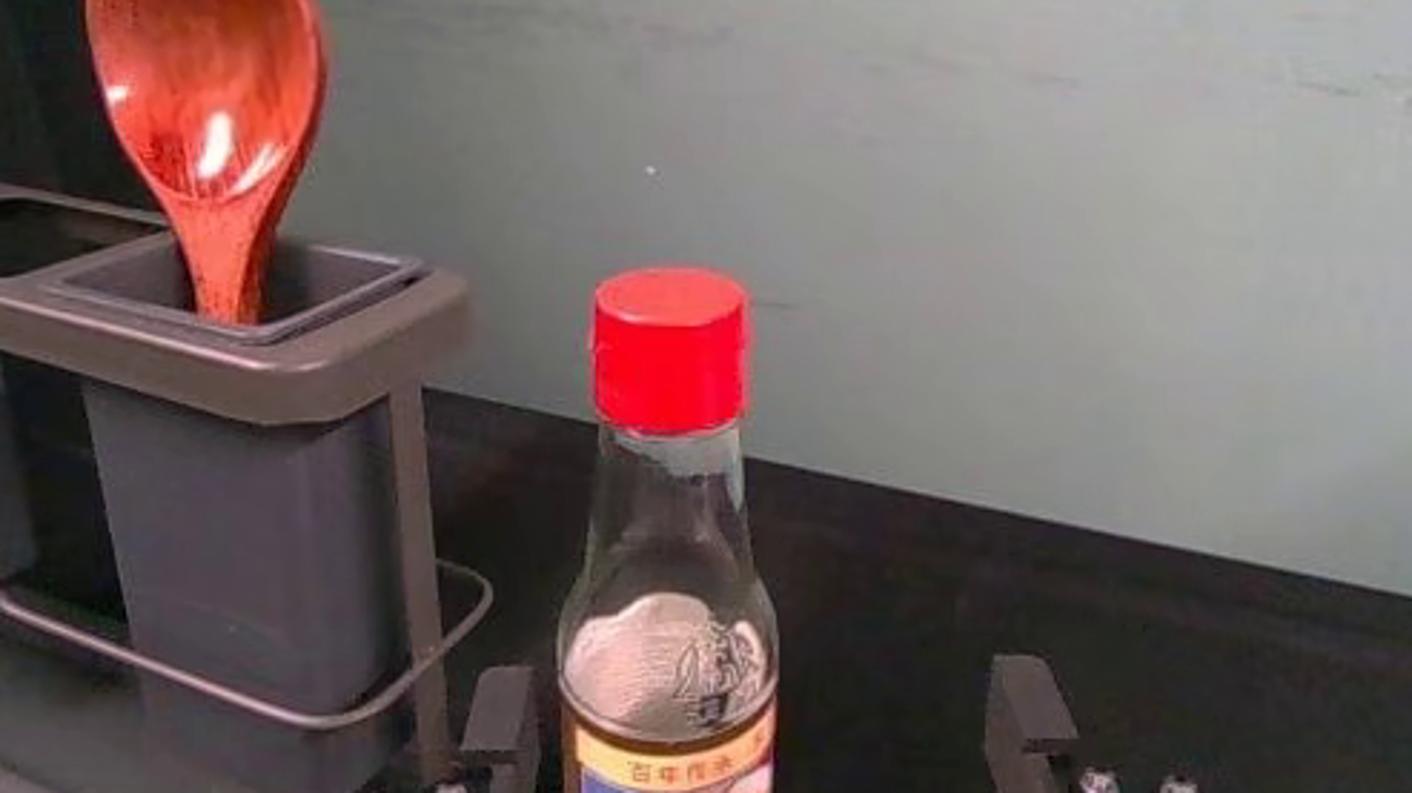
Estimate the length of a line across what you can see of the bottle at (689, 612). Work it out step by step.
Actual size ≈ 4.2 cm
Endpoints: (563, 617), (772, 609)
Size in pixels = √((772 - 563)² + (617 - 609)²) = 209 px
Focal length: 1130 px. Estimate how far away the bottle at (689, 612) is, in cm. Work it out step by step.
Distance from the camera = focal length × actual size / size in pixels = 1130 × 4.2 / 209 = 22.7 cm
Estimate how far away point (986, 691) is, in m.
0.368
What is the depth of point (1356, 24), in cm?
61.9
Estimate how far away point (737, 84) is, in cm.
76.8
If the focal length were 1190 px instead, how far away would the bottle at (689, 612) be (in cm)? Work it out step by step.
Distance from the camera = focal length × actual size / size in pixels = 1190 × 4.2 / 209 = 23.9 cm
